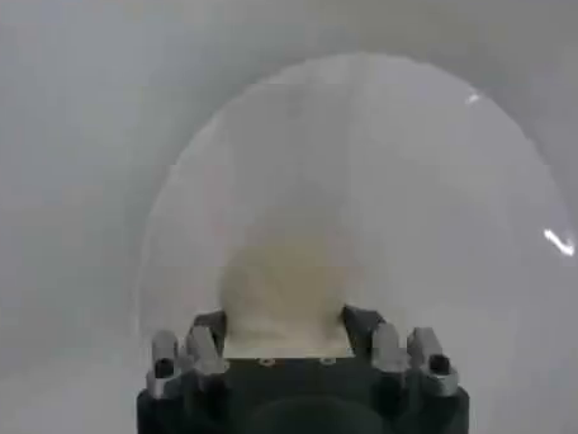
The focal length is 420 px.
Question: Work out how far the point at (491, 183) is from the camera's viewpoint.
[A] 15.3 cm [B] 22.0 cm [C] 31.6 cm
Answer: C

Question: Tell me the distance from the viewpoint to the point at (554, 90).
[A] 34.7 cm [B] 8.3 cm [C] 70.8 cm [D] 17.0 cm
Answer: A

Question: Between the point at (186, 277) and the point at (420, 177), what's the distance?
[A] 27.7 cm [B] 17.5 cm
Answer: B

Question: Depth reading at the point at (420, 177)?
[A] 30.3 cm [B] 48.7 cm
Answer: A

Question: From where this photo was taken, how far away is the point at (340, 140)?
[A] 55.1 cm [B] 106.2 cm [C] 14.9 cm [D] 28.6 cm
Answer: D

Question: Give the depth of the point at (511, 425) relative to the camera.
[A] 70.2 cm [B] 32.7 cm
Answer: B

